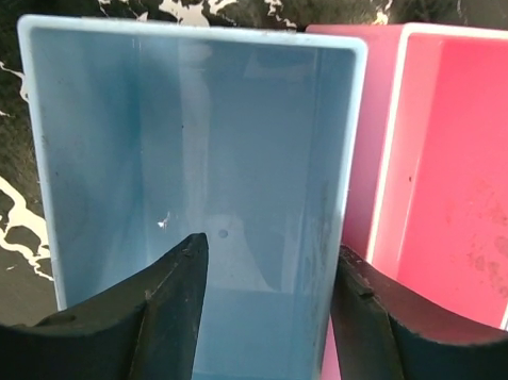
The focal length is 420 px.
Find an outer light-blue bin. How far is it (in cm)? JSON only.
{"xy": [175, 131], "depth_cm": 16.7}
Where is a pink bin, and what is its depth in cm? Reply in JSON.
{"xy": [470, 110], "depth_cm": 18.0}
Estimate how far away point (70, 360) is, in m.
0.048
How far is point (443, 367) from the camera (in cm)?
5.1
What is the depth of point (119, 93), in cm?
14.2
